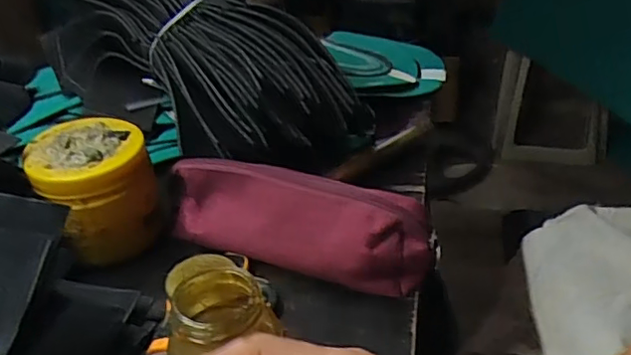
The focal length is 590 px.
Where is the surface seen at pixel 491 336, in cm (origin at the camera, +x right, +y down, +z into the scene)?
(20.8, 18.9, 69.7)

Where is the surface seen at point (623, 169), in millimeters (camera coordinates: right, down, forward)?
(877, -23, 1675)

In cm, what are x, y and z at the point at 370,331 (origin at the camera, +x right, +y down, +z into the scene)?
(3.9, 10.8, 41.2)

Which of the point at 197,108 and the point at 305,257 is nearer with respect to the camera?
the point at 305,257

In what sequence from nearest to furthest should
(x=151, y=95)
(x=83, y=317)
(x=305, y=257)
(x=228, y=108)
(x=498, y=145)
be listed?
(x=83, y=317), (x=305, y=257), (x=228, y=108), (x=151, y=95), (x=498, y=145)

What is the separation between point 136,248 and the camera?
1.610ft

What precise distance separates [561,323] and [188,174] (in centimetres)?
43.9

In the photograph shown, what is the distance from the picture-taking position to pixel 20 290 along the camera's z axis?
32.2cm

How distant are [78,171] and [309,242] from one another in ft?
0.596

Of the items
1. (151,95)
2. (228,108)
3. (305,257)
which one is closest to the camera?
(305,257)

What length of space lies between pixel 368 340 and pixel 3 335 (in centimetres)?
22.6

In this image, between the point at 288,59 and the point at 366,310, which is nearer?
the point at 366,310

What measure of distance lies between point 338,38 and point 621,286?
468mm

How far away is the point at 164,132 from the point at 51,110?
0.517 feet

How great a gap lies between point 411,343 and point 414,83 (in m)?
0.382

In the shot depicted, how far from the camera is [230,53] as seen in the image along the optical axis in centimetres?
56.9

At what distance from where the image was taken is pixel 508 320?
0.702 metres

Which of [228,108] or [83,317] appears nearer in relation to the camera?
[83,317]

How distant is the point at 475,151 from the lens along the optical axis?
72.21 inches

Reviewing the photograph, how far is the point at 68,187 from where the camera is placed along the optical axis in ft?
1.450

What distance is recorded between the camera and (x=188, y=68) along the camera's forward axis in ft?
1.873

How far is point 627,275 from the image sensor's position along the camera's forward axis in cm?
67.1

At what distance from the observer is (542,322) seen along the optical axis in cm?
66.4
